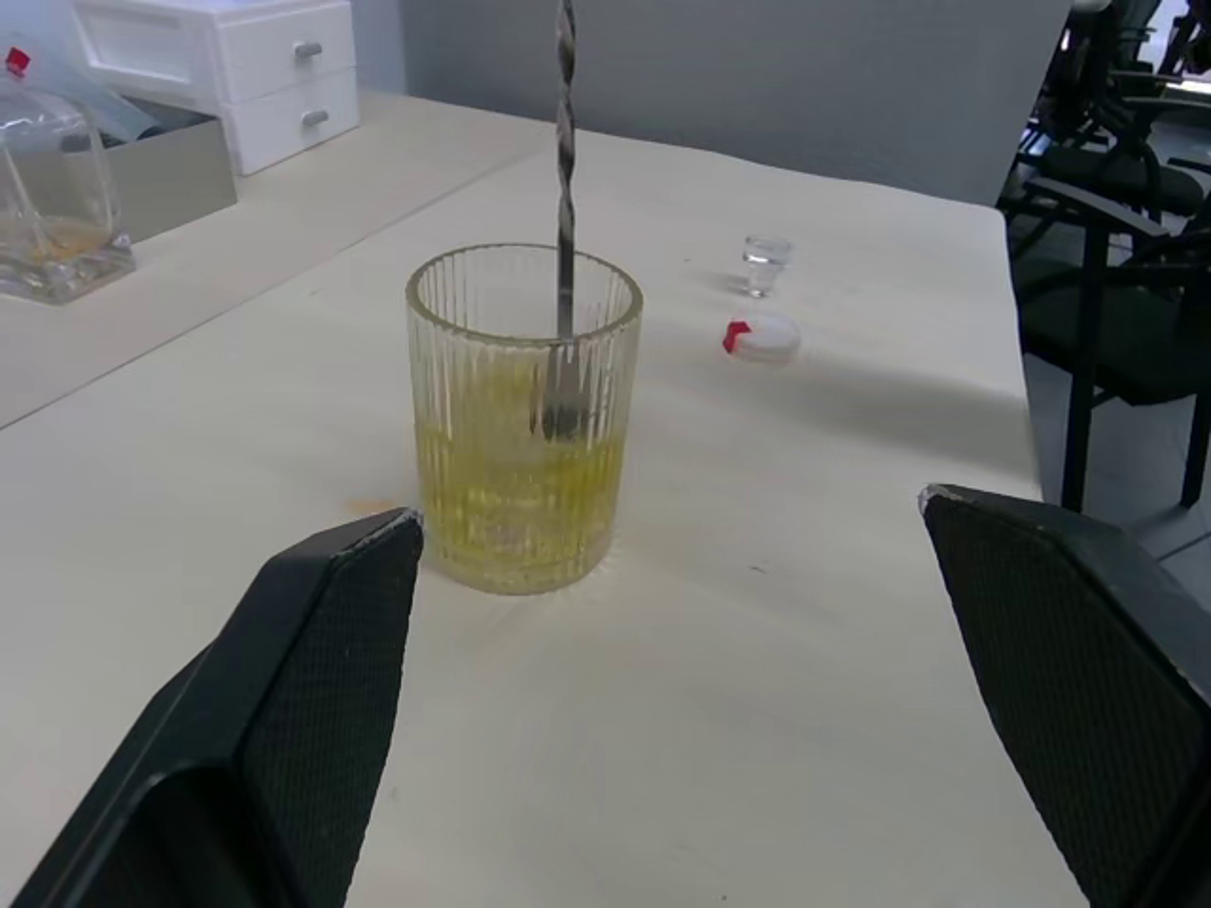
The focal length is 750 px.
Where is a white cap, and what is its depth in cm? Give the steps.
Position in the image: (763, 335)
Edges: (725, 338), (799, 338)
Size in the image = 799 - 725 = 74 px
Real size ~ 4.0 cm
Depth = focal length * real size / size in the image = 750 * 4.0 / 74 = 40.5 cm
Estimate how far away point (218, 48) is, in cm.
47.5
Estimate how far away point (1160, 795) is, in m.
0.06
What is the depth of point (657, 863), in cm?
18.2
